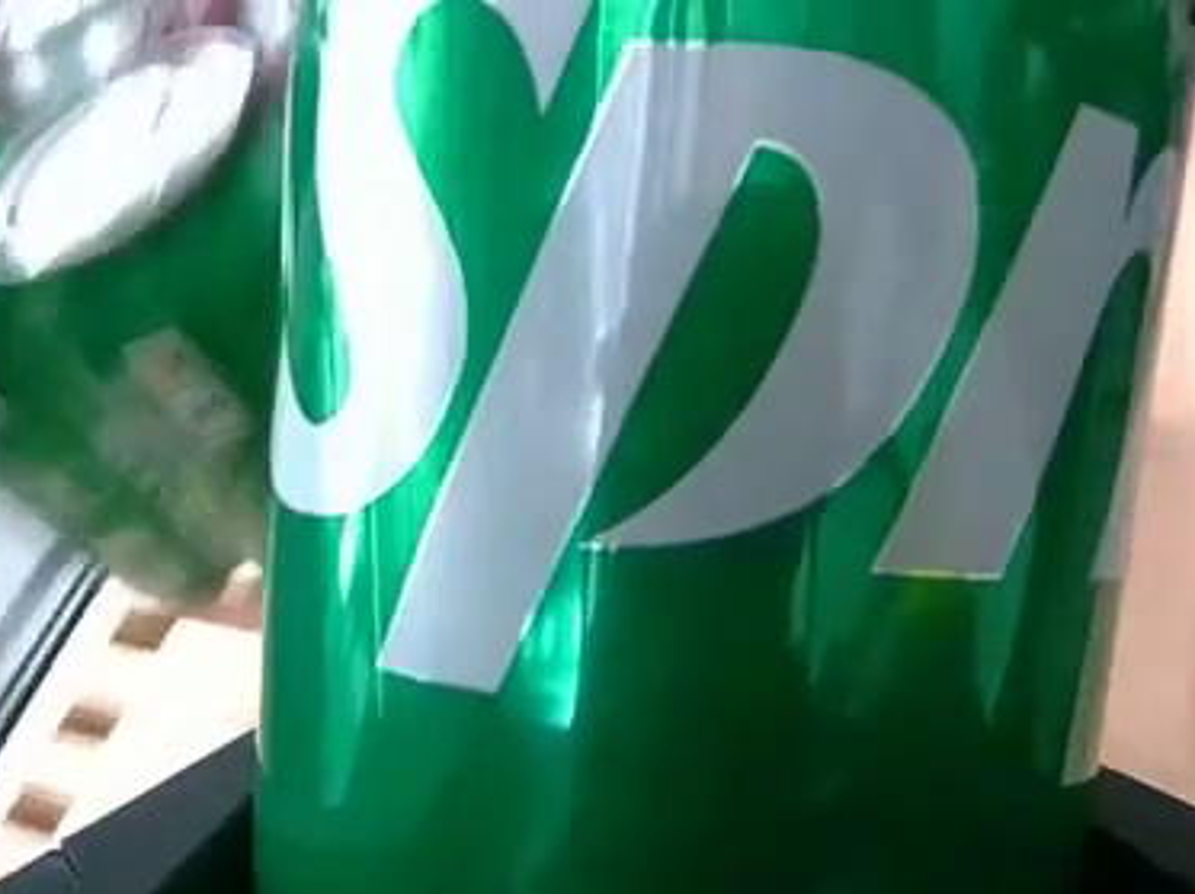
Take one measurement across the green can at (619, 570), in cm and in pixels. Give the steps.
True size ≈ 5.4 cm
Opposite edges: (274, 557), (1103, 589)
Size in the image = √((1103 − 274)² + (589 − 557)²) = 830 px
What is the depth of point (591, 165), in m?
0.058
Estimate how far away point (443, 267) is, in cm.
6.1
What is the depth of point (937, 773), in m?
0.064
